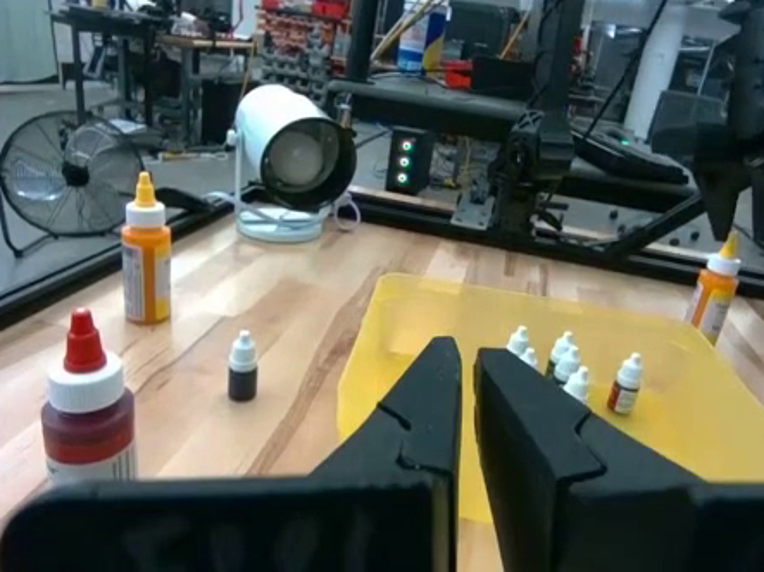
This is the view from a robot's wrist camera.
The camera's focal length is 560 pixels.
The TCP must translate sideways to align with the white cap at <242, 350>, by 5.4 inches left.
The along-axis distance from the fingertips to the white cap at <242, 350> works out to 10.0 inches.
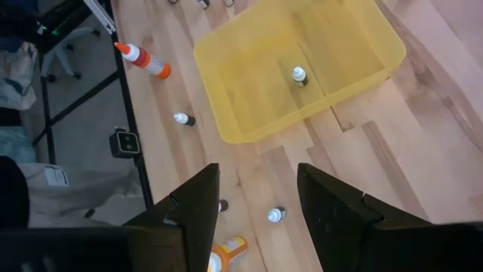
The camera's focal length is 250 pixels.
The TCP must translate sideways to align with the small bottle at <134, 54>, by 7.8 inches left.
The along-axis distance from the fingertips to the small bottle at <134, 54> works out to 14.0 inches.
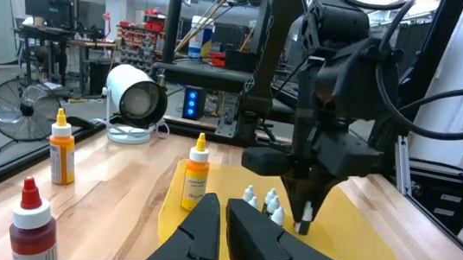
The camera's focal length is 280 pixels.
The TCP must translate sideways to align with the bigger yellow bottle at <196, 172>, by 0.7 inches left.
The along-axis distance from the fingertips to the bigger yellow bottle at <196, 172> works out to 11.2 inches.
